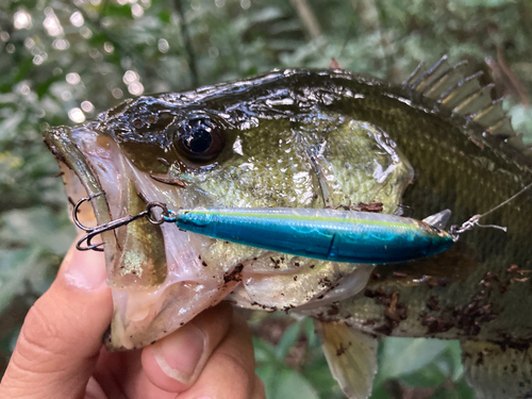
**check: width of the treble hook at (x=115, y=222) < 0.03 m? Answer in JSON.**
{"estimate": true}

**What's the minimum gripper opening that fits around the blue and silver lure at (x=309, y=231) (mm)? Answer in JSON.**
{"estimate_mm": 11}

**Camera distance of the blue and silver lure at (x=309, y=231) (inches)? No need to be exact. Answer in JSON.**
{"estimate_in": 4}

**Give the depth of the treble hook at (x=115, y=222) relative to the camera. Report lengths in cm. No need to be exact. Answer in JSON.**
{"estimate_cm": 11}

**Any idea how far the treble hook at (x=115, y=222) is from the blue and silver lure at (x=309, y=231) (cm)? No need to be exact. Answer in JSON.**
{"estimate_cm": 5}

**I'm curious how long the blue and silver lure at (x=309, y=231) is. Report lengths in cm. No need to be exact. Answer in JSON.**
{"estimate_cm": 10}

